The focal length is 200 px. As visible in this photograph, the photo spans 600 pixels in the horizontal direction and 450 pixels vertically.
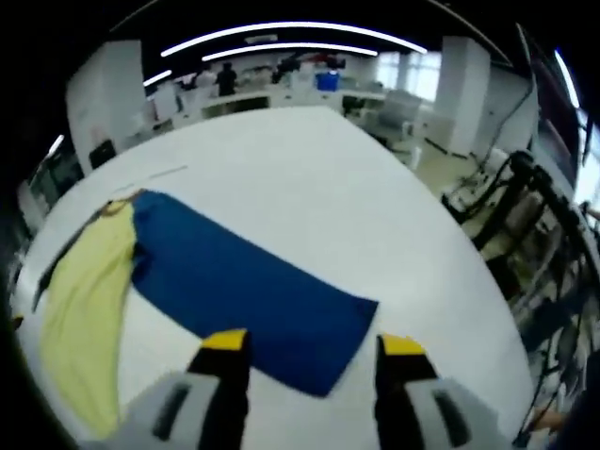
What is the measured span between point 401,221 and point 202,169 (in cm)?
36.9

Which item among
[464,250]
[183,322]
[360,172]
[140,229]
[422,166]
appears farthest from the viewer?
[422,166]

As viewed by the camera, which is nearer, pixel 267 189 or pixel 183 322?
pixel 183 322

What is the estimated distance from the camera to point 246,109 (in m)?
2.641

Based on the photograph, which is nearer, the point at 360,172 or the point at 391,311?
the point at 391,311

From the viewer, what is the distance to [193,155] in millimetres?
437

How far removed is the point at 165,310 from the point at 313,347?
138mm

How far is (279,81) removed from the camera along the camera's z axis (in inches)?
168.35

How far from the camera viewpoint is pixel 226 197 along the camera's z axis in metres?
0.270

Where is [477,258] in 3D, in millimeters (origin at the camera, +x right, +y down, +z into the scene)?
(218, 35, 169)

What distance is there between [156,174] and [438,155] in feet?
12.537

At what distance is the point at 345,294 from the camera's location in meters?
0.151

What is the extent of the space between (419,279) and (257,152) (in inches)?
14.64

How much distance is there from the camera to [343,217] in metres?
0.226

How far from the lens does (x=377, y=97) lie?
2151 mm

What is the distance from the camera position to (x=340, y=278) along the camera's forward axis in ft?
0.544

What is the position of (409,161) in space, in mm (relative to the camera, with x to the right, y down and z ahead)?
(1481, -903, 2327)

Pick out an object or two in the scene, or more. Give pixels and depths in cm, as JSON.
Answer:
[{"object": "blue sleeve", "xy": [244, 281], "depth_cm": 16.3}]
